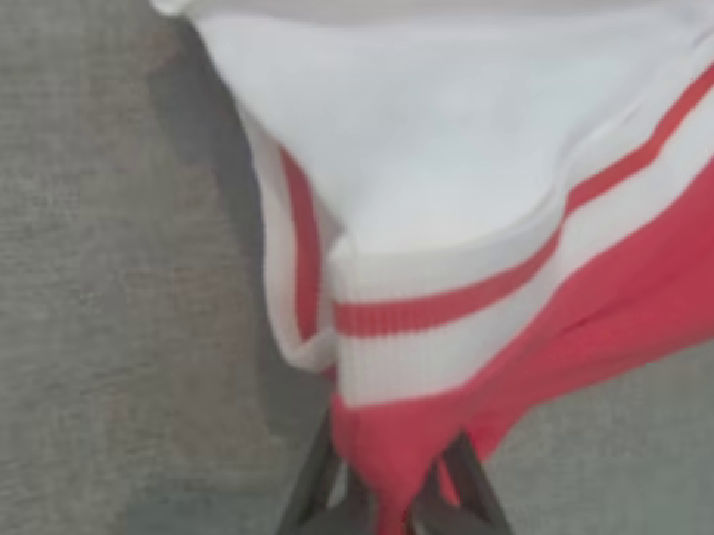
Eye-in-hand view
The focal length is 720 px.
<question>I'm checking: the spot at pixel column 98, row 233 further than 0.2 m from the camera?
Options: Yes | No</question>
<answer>No</answer>
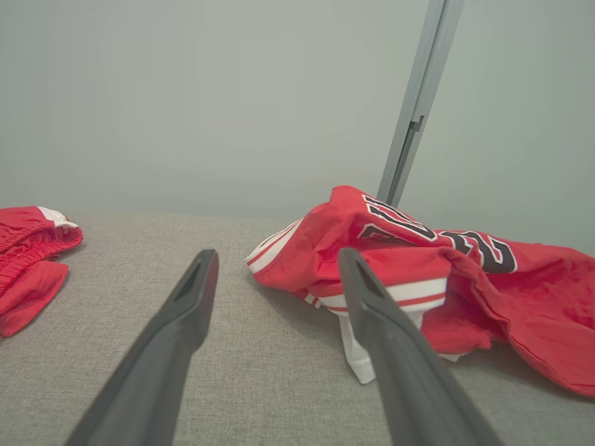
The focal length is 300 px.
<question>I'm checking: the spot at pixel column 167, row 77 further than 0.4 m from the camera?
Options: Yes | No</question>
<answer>Yes</answer>
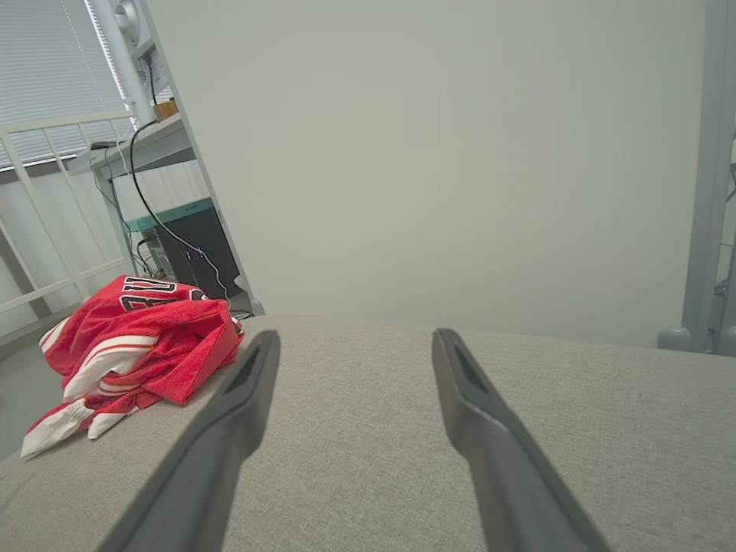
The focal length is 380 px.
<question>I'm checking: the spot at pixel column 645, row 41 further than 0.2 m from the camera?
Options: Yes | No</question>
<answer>Yes</answer>
